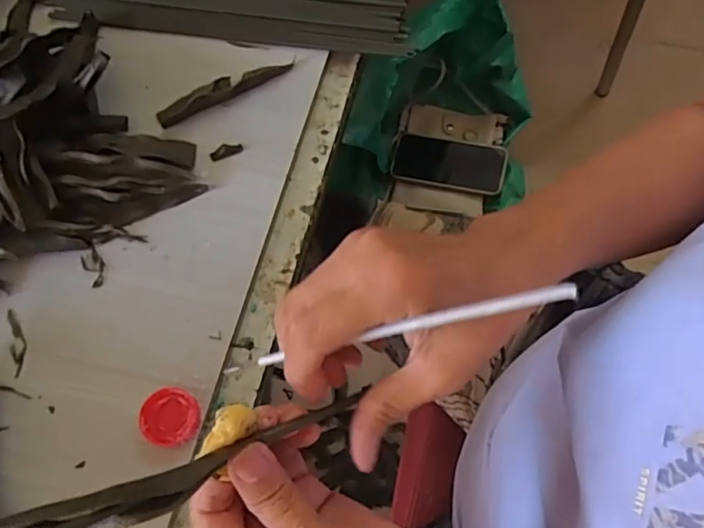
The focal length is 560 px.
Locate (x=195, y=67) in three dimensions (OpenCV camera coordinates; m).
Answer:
(-0.120, -0.151, 0.426)

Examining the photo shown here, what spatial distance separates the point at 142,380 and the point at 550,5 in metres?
1.66

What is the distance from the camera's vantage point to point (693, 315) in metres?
0.24

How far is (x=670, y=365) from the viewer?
0.807 ft

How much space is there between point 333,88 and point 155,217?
0.17 metres

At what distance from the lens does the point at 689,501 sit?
21.2 cm

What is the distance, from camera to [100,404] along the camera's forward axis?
1.091 ft

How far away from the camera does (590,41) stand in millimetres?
1709

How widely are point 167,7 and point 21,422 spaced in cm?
32.5

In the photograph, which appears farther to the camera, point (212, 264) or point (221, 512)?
point (212, 264)

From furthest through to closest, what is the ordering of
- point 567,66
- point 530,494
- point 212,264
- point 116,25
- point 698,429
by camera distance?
point 567,66 → point 116,25 → point 212,264 → point 530,494 → point 698,429

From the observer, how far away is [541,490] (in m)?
0.30

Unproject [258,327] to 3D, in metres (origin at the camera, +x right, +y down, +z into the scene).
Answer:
(-0.061, 0.041, 0.362)

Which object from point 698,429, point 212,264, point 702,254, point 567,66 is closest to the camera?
point 698,429

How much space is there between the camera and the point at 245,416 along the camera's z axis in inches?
8.97

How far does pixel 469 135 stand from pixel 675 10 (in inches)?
37.15

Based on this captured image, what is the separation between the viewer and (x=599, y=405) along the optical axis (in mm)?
276

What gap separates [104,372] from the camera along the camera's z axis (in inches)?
13.37

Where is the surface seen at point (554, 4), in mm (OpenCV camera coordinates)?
(583, -747, 1600)

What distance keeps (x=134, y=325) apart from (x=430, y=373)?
0.660 feet

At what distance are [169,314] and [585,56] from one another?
1767mm

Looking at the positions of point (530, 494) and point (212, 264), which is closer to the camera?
point (530, 494)

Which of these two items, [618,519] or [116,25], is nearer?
[618,519]
